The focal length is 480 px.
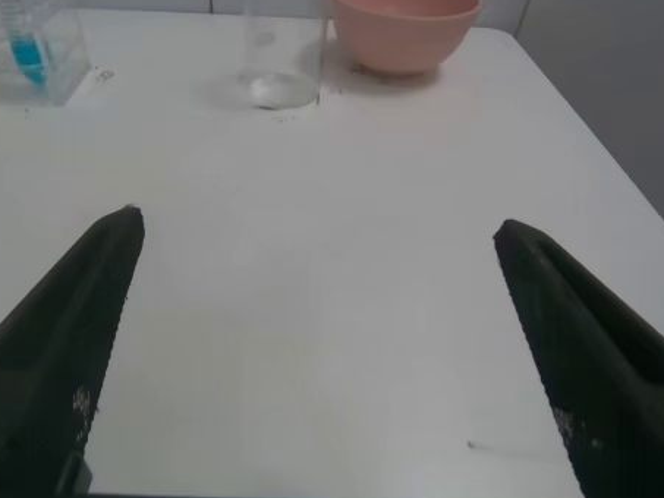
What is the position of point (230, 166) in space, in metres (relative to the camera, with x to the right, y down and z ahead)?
(-0.080, -0.065, 0.367)

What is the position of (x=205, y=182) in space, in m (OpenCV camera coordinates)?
(-0.095, -0.050, 0.349)

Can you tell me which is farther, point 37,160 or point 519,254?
point 37,160

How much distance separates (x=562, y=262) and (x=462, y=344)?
0.17 meters

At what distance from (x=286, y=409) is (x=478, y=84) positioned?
0.42m

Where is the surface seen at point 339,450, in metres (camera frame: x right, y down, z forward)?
(0.003, 0.091, 0.217)

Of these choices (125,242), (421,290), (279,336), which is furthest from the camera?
(421,290)

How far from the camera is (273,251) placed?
30.4cm

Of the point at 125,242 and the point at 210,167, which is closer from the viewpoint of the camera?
the point at 125,242

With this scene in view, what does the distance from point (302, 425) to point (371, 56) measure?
37.1cm

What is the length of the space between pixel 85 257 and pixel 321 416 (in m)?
0.16

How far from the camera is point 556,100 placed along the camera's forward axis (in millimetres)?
502

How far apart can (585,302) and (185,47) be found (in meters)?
0.53

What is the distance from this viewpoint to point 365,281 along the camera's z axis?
294mm

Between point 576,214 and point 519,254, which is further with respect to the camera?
point 576,214

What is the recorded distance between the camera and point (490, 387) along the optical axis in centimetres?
25.1

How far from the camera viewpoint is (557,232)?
349mm

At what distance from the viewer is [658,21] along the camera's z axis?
2.116 ft

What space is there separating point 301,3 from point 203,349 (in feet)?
1.08

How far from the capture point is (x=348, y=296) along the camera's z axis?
0.931ft

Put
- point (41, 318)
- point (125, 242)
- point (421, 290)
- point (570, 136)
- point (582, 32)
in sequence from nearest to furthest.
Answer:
point (41, 318) → point (125, 242) → point (421, 290) → point (570, 136) → point (582, 32)

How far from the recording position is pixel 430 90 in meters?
0.49

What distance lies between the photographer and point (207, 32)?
55.9 cm
